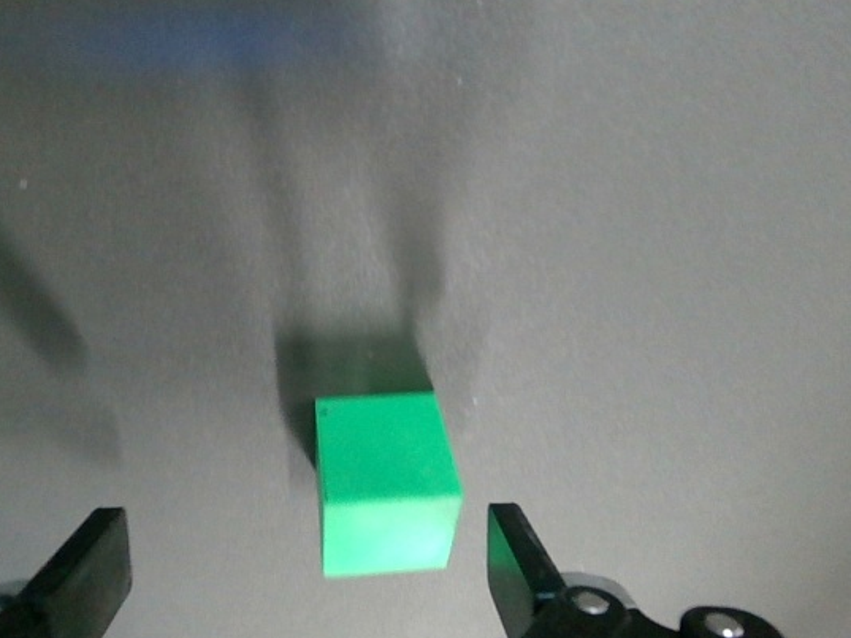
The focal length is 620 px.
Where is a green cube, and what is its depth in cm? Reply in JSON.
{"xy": [392, 496], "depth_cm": 14.9}
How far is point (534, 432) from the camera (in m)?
0.186
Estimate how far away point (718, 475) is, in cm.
21.3
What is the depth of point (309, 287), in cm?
14.3
